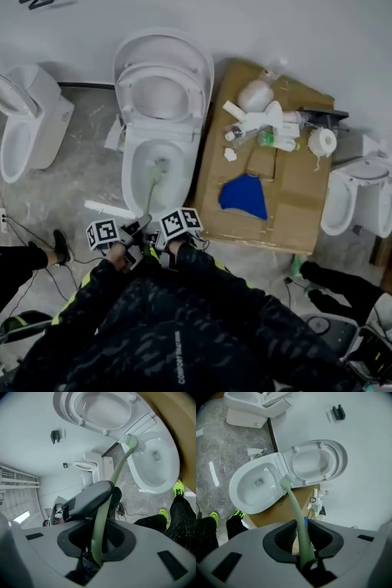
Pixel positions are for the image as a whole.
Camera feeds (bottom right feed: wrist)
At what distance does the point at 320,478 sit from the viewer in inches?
19.61

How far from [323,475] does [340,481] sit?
33.5 cm

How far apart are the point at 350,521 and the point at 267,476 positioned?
155.1 centimetres

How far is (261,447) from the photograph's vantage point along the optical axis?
0.797 meters

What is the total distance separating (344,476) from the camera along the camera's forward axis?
53.4 centimetres

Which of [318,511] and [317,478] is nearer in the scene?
[317,478]

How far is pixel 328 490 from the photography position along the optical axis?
28.16 inches

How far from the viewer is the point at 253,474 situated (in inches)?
20.50

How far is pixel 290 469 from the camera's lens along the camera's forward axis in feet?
1.856

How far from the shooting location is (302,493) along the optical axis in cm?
57.5

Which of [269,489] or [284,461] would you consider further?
[269,489]

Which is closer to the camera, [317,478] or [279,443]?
[317,478]

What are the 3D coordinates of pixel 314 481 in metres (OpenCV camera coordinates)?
(0.196, -0.086, 0.543)

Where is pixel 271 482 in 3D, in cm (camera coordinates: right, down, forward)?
(-26.6, -9.0, 66.4)

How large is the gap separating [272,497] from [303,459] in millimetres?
452

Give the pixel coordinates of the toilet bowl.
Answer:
[247,497]

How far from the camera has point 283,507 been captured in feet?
1.560

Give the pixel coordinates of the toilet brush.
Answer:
(298, 516)

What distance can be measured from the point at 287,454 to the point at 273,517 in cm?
54.3
